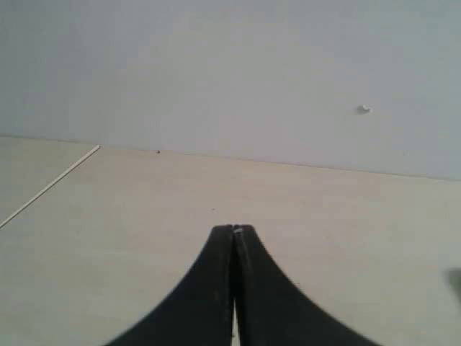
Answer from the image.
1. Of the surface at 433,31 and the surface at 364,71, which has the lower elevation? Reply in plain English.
The surface at 364,71 is lower.
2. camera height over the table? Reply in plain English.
It's 29.2 centimeters up.
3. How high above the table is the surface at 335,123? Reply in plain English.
It's 9.2 centimeters up.
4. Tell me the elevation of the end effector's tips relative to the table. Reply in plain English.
The drop is 21.5 centimeters.
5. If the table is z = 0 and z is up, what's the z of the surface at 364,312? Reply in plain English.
Its height is 0.0 centimeters.
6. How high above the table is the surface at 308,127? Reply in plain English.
It's 8.1 centimeters up.
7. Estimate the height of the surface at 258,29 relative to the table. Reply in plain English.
It's 24.9 centimeters up.
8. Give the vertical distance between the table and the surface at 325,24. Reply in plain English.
It's 26.2 centimeters up.
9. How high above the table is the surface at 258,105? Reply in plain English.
Its height is 11.7 centimeters.
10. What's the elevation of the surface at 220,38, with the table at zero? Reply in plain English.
Its height is 23.1 centimeters.
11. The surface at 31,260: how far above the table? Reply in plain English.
It's 0.0 centimeters up.
